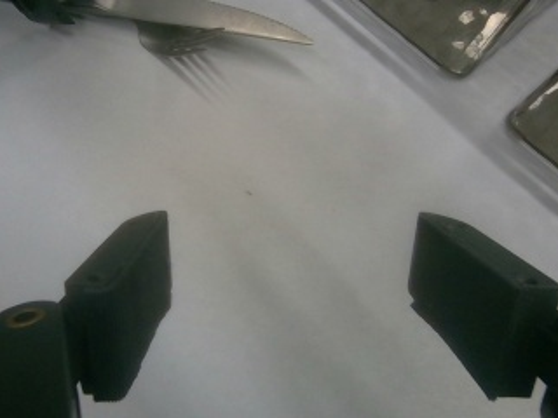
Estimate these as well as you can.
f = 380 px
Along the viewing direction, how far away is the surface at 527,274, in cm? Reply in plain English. Maybe 7.2 cm.
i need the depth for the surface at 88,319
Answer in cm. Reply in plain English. I'd estimate 6.4 cm.
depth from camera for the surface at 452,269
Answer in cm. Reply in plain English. I'd estimate 8.4 cm.
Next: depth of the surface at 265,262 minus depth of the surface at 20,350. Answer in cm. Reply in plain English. It's 12.7 cm deeper.
